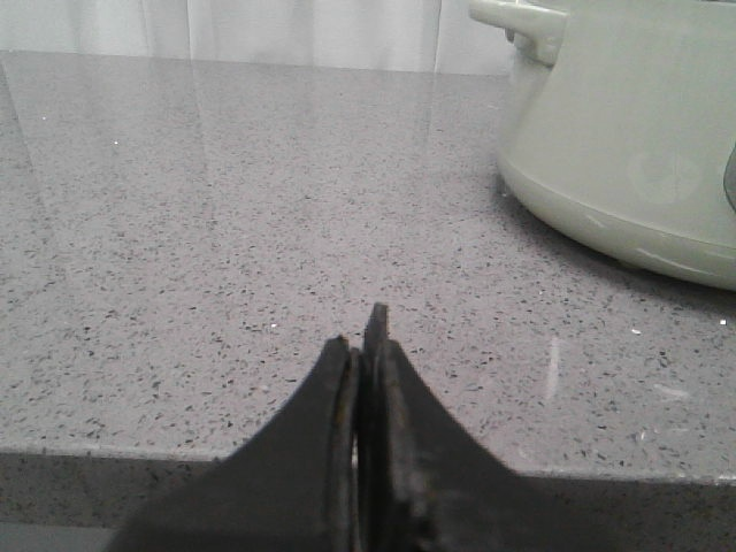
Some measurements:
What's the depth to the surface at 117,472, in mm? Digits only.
183
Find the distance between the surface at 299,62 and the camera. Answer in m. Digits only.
0.755
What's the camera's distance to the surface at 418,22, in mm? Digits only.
728
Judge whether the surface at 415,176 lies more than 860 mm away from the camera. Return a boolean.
False
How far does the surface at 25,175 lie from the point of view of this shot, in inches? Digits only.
15.0
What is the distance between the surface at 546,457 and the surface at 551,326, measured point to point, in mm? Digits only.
77
